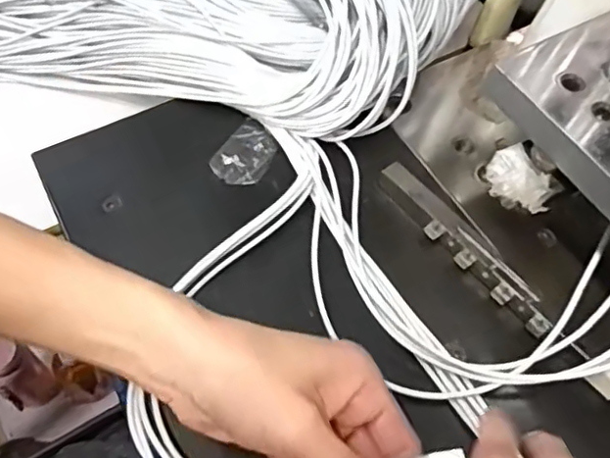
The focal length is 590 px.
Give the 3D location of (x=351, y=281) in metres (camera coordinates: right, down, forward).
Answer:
(0.029, 0.033, 0.393)

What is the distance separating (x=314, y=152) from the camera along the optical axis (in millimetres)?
446

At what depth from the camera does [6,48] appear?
1.658 ft

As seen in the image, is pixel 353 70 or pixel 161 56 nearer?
pixel 353 70

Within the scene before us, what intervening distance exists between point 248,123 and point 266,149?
0.100ft

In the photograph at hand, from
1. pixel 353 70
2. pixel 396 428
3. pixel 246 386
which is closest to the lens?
pixel 246 386

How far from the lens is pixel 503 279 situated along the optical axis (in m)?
0.41

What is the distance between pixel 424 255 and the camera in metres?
0.44

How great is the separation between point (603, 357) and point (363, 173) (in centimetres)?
19.2

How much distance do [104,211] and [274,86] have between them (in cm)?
15.8

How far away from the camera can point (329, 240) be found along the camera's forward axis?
1.325ft

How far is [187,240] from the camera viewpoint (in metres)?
0.41

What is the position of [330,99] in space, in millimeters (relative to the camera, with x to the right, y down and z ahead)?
(18, -95, 430)

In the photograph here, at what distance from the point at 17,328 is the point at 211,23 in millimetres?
284

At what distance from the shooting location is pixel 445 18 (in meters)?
0.44

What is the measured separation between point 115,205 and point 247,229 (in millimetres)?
101

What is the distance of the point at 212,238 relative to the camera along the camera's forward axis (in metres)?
0.41

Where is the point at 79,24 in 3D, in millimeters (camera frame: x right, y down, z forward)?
(-198, -180, 495)

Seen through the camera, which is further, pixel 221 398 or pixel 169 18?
pixel 169 18

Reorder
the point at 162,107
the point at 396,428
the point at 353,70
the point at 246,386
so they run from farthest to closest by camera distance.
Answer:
the point at 162,107 → the point at 353,70 → the point at 396,428 → the point at 246,386

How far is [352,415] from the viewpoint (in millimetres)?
297

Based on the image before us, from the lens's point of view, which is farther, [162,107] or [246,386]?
[162,107]

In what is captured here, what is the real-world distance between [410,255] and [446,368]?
9.5 centimetres
